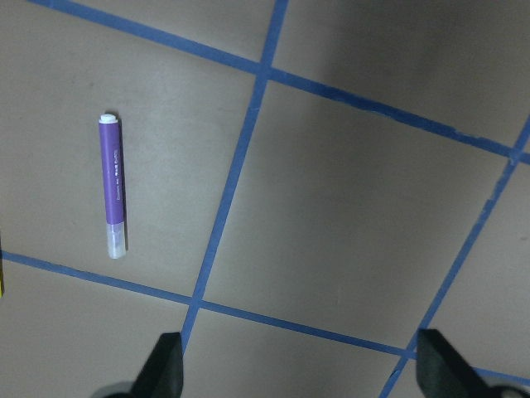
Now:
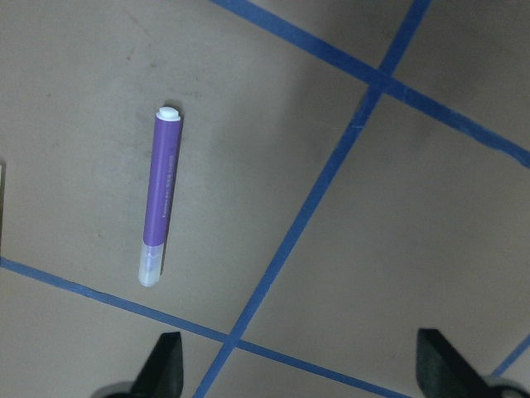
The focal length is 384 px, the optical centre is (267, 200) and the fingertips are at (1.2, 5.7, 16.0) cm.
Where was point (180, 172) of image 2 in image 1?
[126, 163]
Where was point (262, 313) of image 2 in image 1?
[215, 274]
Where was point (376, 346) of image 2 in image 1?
[318, 294]
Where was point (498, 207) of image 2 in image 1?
[387, 158]
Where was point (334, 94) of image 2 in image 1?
[230, 86]
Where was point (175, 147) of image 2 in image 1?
[117, 143]
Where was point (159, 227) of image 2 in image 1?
[116, 209]
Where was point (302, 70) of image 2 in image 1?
[201, 72]
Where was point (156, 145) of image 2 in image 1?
[102, 143]
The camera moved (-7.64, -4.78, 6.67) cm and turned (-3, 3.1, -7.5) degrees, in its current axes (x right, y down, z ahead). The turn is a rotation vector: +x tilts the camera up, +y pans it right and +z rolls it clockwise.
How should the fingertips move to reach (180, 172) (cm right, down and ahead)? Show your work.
In image 1: (126, 163)
Lens distortion: small
With the camera's turn undone = (126, 163) rotated by (3, -3.1, 7.5) degrees = (108, 122)
Parallax in x = 108 − 180 = -72 px
Pixels from centre = 108 − 267 = -159 px
Depth = (focal length × move right − pixels from centre × move ahead) / parallax = (384 × (-7.64) − (-159) × 6.67) / (-72) = (-2933.76 − (-1060.53)) / (-72) = -1873.23 / (-72) = 26.0 cm
Right of the camera = (x − centre x) × depth / focal length = (180 − 267) × 26.0 / 384 = -5.9 cm
Down from the camera = (y − centre y) × depth / focal length = (172 − 200) × 26.0 / 384 = -1.9 cm
Offset = (right, down, depth) − fingertips = (-5.9, -1.9, 26.0) − (1.2, 5.7, 16.0) = (-7.1, -7.6, 10.0) cm
Is that point where the fingertips would close? no
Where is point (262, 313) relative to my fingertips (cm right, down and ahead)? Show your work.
In image 1: (215, 274)
Lens distortion: small
With the camera's turn undone = (215, 274) rotated by (3, -3.1, 7.5) degrees = (186, 245)
Parallax in x = 186 − 262 = -76 px
Pixels from centre = 186 − 267 = -81 px
Depth = (focal length × move right − pixels from centre × move ahead) / parallax = (384 × (-7.64) − (-81) × 6.67) / (-76) = (-2933.76 − (-540.27)) / (-76) = -2393.49 / (-76) = 31.5 cm
Right of the camera = (x − centre x) × depth / focal length = (262 − 267) × 31.5 / 384 = -0.4 cm
Down from the camera = (y − centre y) × depth / focal length = (313 − 200) × 31.5 / 384 = 9.3 cm
Offset = (right, down, depth) − fingertips = (-0.4, 9.3, 31.5) − (1.2, 5.7, 16.0) = (-1.6, 3.6, 15.5) cm
Is that point where the fingertips would close? no
